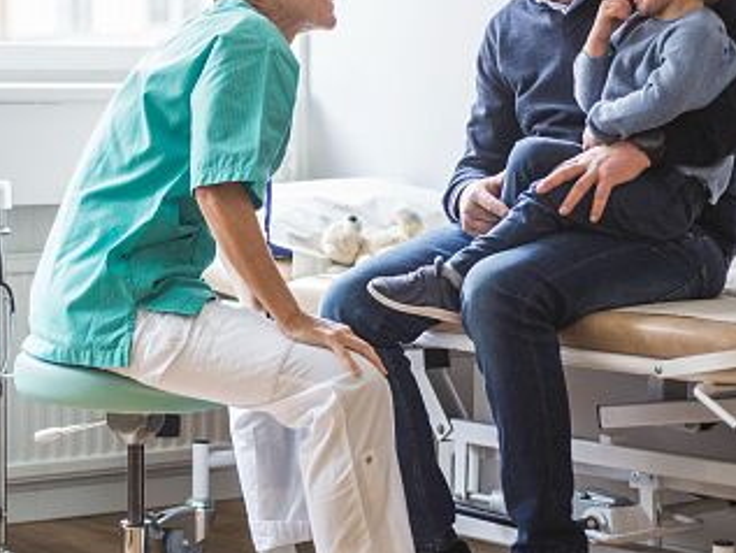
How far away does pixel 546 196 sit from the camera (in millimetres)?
2987

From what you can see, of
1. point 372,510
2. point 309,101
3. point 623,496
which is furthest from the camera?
point 309,101

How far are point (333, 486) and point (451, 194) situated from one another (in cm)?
76

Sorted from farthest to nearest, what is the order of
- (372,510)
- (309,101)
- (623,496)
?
1. (309,101)
2. (623,496)
3. (372,510)

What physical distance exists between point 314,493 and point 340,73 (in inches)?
72.3

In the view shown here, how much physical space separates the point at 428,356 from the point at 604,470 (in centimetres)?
39

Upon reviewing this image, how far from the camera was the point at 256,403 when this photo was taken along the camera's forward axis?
2.71 meters

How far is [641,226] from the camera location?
2.95 metres

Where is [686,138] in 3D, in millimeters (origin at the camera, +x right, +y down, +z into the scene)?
(475, -207, 2940)

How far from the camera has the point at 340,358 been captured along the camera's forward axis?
8.83ft

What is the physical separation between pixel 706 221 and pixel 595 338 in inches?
12.2

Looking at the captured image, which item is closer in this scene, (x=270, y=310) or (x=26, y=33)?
(x=270, y=310)

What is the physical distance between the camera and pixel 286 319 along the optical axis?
271 cm

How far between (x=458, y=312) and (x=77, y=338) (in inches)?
25.5

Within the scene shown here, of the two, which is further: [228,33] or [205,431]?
[205,431]

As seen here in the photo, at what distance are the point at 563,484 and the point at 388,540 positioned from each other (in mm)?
307

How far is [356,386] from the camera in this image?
267cm

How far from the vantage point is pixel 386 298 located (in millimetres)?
3076

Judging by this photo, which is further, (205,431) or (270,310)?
(205,431)

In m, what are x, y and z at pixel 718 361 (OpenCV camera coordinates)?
(0.49, 0.12, 2.76)

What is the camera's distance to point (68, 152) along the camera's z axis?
13.4 ft

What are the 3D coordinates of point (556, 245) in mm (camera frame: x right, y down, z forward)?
(282, -47, 2947)

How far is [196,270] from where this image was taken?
2.80 metres
